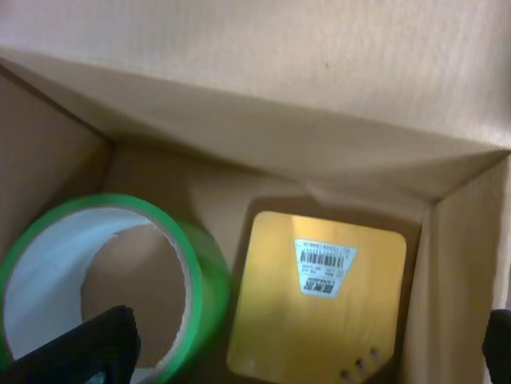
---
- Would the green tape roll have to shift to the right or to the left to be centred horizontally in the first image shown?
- Right.
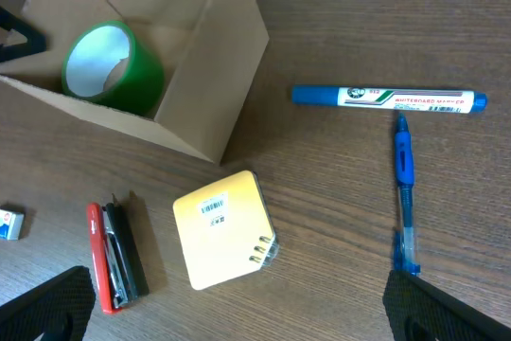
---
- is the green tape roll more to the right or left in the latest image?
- Left.
